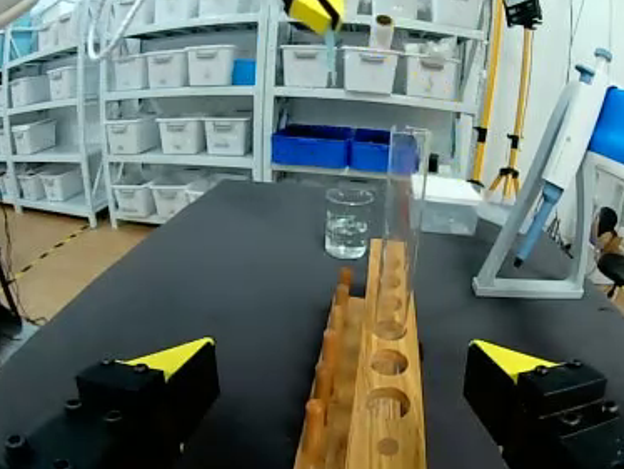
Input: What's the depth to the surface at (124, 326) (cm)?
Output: 32
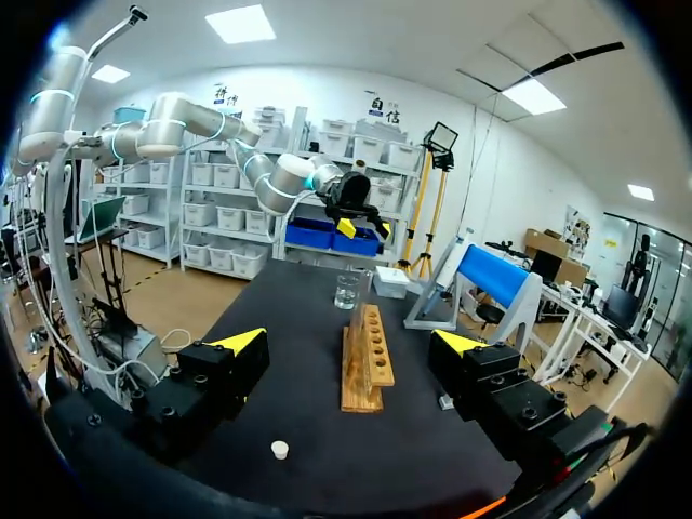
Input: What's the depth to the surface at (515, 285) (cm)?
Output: 30
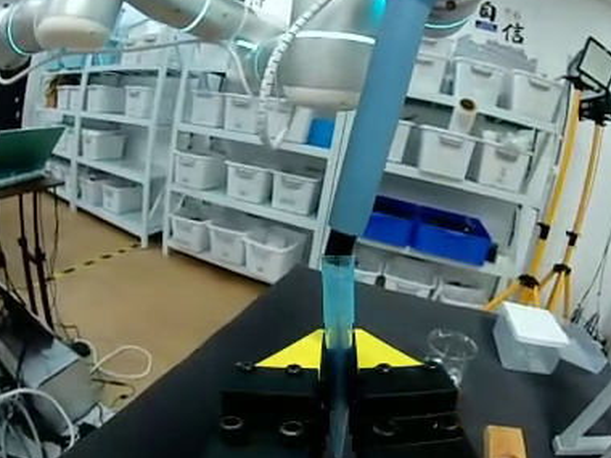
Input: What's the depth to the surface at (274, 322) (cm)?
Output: 52
